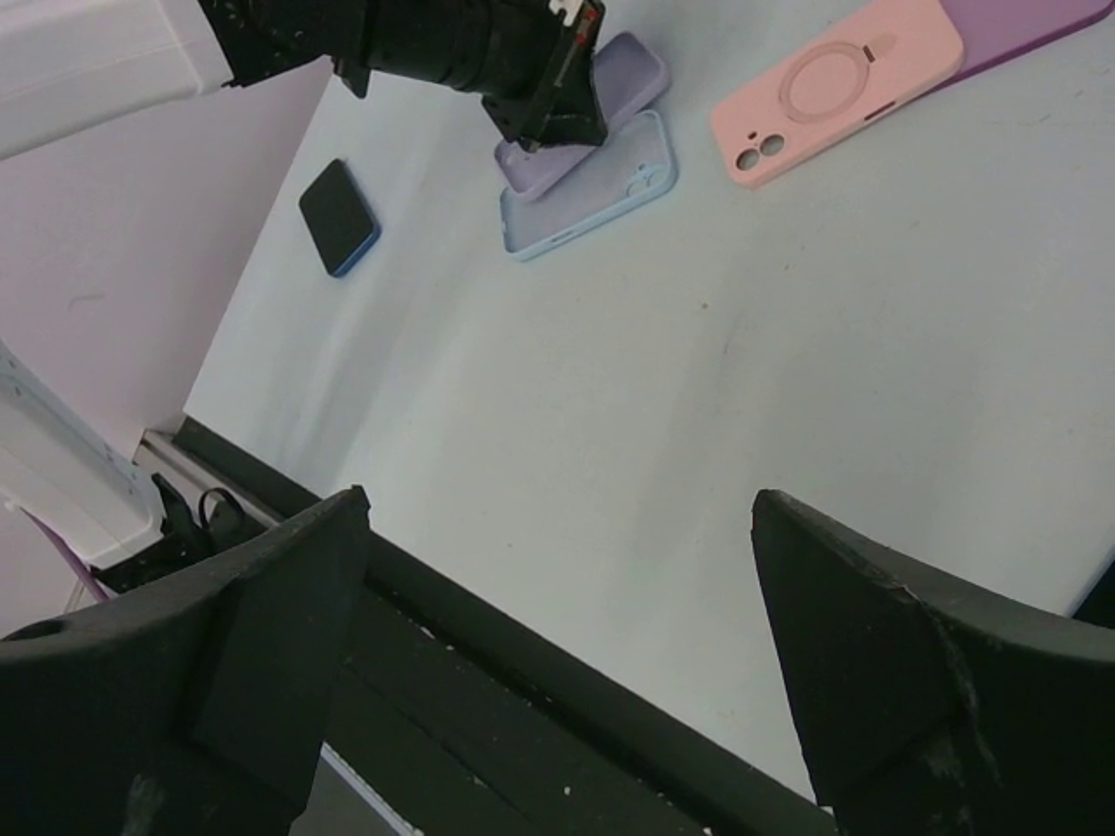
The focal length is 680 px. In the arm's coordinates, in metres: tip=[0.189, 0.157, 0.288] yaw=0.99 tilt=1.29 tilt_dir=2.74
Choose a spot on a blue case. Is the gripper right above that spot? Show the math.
Blue case: pixel (633, 169)
Where the gripper would land: (832, 600)
Offset right in the image ≈ -0.101 m
Offset up in the image ≈ 0.322 m
Image right, in the arm's axes = (cos(yaw), sin(yaw)) = (cos(0.99), sin(0.99)) = (0.549, 0.836)
Image up, in the arm's axes = (-sin(yaw), cos(yaw)) = (-0.836, 0.549)
Move = offset right * image right + offset up * image up = -0.101 * (0.549, 0.836) + 0.322 * (-0.836, 0.549) = (-0.325, 0.092) m
New position = tip + move = (0.189, 0.157) + (-0.325, 0.092) = (-0.136, 0.249) m
Distance to move = sqrt((-0.325)^2 + 0.092^2) = 0.338 m
Lined up (within 0.02 m)? 0.338 >= 0.02, so no
